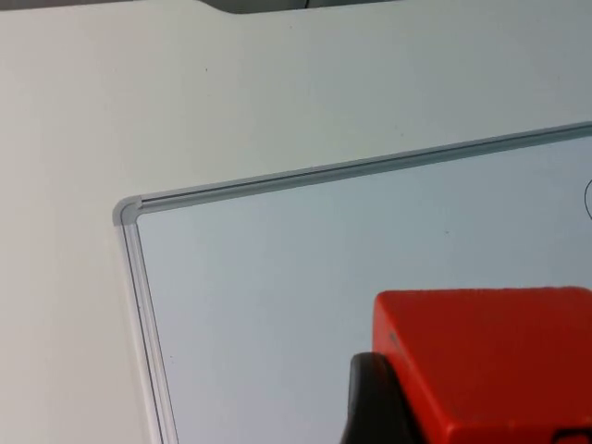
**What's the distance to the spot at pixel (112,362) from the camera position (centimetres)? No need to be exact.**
About 42 cm.

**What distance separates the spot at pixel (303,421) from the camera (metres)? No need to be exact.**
The spot at pixel (303,421) sits about 0.42 m away.

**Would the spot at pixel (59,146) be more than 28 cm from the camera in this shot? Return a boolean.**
True

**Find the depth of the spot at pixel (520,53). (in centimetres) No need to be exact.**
Its depth is about 64 cm.

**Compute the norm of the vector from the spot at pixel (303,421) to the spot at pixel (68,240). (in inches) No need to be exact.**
About 9 in apart.

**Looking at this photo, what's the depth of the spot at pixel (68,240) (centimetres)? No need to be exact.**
About 45 cm from the camera.

